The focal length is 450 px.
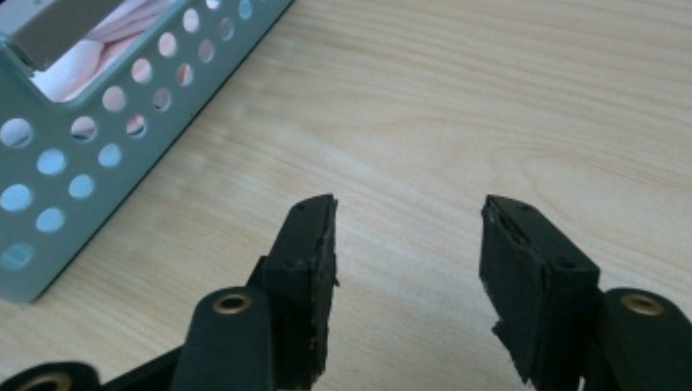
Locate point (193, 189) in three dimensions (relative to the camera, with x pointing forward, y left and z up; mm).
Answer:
(186, 62, 3)

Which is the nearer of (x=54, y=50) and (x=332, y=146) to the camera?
(x=54, y=50)

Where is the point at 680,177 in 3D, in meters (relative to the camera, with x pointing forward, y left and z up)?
(0.157, -0.124, 0.007)

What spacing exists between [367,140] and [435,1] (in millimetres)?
95

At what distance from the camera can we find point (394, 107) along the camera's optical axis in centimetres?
19.4

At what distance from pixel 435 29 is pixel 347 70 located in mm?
49

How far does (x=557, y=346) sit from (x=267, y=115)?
16.0cm

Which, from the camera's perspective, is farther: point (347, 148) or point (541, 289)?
point (347, 148)

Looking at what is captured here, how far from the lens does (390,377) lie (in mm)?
137

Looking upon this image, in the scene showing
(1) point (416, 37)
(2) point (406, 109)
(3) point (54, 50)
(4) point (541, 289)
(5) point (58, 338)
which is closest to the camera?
(4) point (541, 289)

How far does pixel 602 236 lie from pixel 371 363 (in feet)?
0.298

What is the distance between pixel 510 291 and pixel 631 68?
0.518 ft

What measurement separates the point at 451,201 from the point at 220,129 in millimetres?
106

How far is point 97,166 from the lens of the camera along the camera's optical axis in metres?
0.166

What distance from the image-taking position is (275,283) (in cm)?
7.3

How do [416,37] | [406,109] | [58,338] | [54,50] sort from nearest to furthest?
1. [54,50]
2. [58,338]
3. [406,109]
4. [416,37]

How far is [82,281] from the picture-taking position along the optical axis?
17.1 centimetres

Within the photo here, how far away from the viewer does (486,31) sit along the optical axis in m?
0.211

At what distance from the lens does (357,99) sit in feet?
0.654

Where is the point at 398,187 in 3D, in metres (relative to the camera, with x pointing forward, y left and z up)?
(0.173, -0.021, 0.003)

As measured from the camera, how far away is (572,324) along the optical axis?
0.070 meters

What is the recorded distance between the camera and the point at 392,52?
21.2 centimetres
